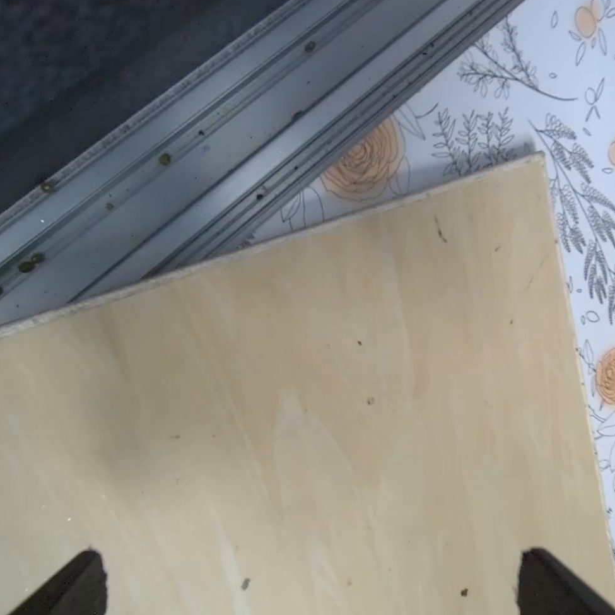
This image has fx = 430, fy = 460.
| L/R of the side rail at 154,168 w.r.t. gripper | left |
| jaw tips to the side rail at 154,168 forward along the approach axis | 135 millimeters |
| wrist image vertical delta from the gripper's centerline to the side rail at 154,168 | up 62 millimeters |
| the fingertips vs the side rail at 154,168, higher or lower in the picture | lower |
